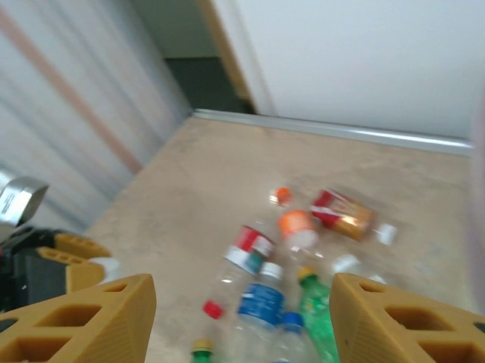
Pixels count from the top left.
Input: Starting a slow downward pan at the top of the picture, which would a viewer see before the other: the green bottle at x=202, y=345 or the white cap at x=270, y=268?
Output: the white cap
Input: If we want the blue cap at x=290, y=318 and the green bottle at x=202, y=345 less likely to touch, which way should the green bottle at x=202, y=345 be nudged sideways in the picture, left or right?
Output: left
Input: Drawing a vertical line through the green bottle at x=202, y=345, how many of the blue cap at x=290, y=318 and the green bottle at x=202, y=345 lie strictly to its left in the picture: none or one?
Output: none
